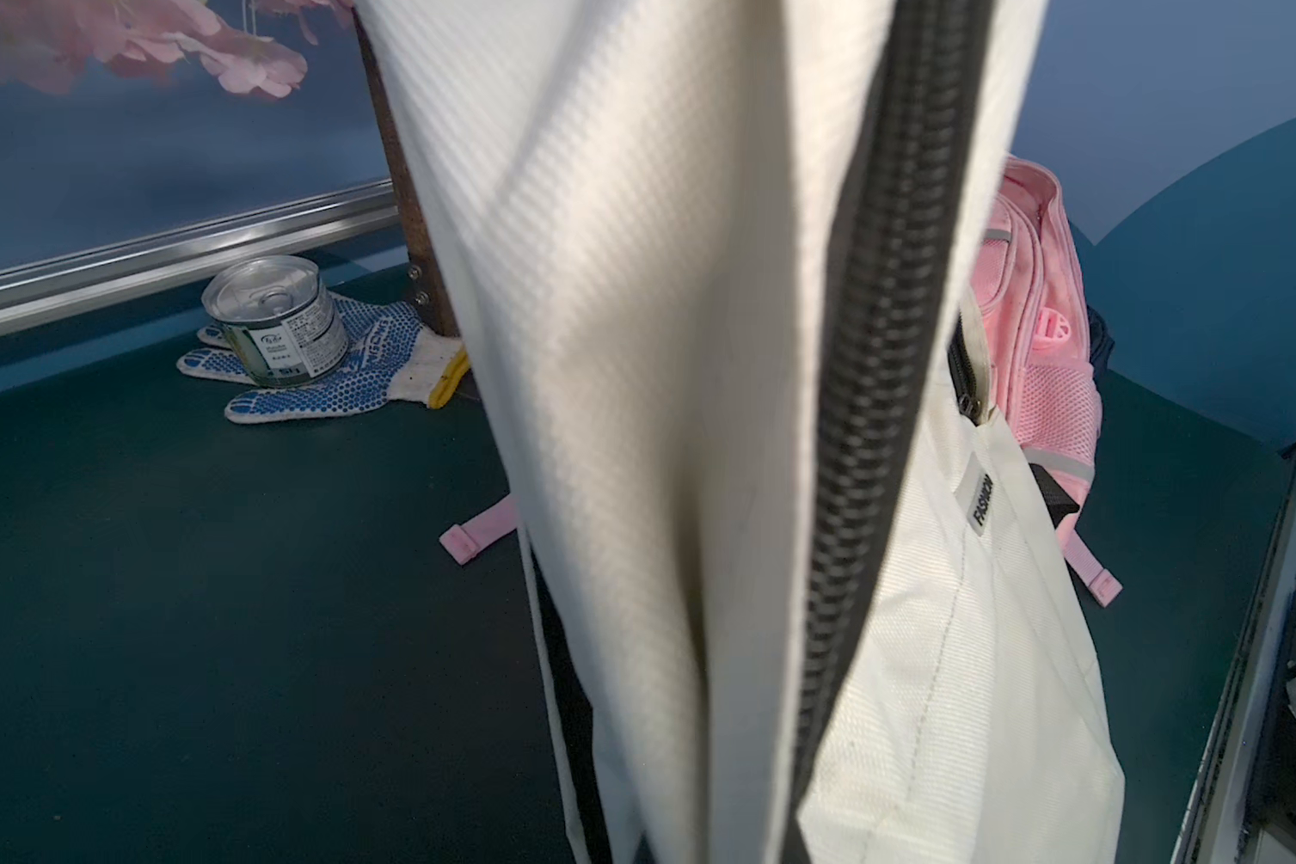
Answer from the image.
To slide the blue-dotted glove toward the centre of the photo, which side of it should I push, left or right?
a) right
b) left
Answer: b
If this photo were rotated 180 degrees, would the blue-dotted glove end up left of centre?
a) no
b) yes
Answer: a
